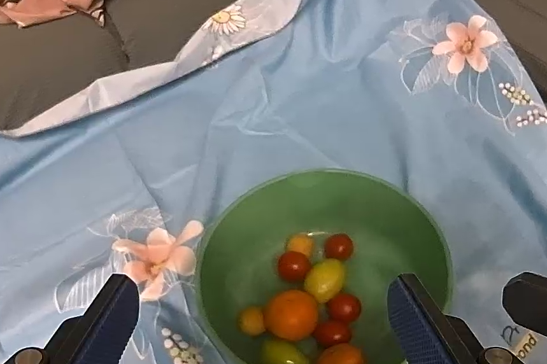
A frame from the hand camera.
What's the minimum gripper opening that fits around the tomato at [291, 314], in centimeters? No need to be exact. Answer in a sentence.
For the tomato at [291, 314], the width is 5 cm.
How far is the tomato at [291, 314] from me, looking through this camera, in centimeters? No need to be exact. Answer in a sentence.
Measured from the camera, the tomato at [291, 314] is 31 cm away.
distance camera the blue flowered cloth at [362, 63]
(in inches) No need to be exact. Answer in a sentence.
The blue flowered cloth at [362, 63] sits 24 in from the camera.
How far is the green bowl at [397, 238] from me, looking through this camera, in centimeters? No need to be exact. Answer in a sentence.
The green bowl at [397, 238] sits 36 cm from the camera.
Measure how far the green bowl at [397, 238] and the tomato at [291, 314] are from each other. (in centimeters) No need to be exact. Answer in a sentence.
The 3D distance between the green bowl at [397, 238] and the tomato at [291, 314] comes to 13 cm.
